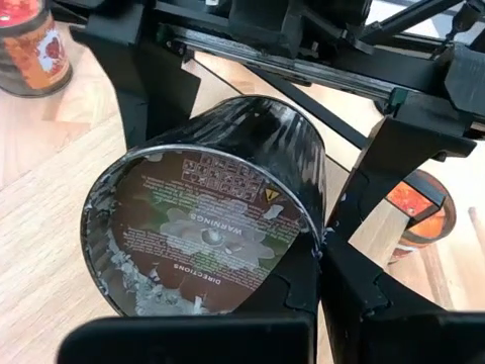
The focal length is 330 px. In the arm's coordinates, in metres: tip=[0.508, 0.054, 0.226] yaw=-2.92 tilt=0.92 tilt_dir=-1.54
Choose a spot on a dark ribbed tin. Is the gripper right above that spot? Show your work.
Dark ribbed tin: at (8, 29)
Spot straight below the gripper: (311, 242)
Error right in the image ≈ -0.226 m
Error up in the image ≈ 0.223 m
Image right, in the arm's axes = (cos(yaw), sin(yaw)) = (cos(-2.92), sin(-2.92)) = (-0.976, -0.220)
Image up, in the arm's axes = (-sin(yaw), cos(yaw)) = (0.220, -0.976)
Move = error right × image right + error up × image up = -0.226 × (-0.976, -0.220) + 0.223 × (0.220, -0.976) = (0.270, -0.168) m
Goal = tip + move = (0.508, 0.054) + (0.270, -0.168) = (0.778, -0.114) m
Length of the move = √(0.270² + (-0.168)²) = 0.318 m
Lined up (within 0.02 m)? 0.318 ≥ 0.02, so no
